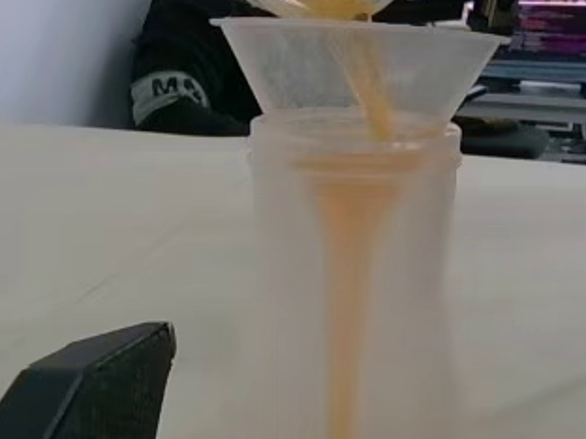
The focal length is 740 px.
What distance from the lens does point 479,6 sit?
0.184 metres

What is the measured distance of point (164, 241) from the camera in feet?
1.554

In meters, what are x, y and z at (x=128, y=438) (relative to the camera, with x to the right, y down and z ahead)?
(-0.018, 0.025, 0.083)

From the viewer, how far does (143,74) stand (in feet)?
3.496

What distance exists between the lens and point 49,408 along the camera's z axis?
7.0 cm

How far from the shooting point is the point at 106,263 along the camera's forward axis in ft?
1.444

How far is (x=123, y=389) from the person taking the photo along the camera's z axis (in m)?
0.083

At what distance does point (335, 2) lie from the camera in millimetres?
171

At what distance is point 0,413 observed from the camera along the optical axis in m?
0.070

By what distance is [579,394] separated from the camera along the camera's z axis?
11.50 inches
